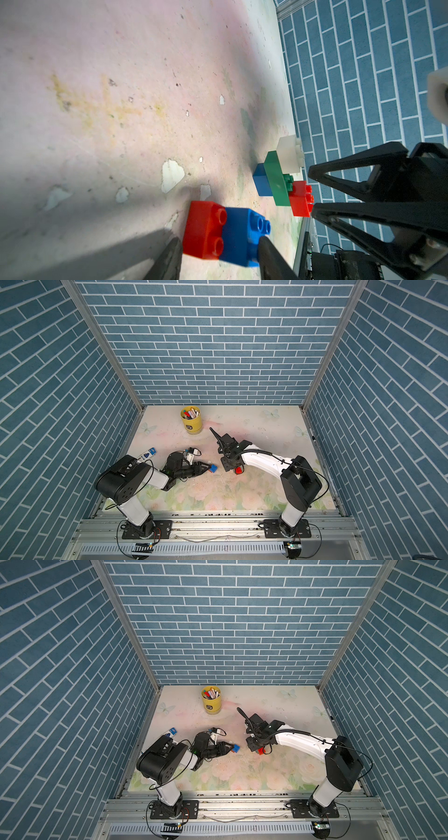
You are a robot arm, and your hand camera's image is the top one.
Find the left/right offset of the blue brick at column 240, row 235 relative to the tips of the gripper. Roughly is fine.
Around 12 mm right.

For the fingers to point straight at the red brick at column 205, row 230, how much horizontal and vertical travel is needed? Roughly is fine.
8 mm left and 8 mm up, roughly.

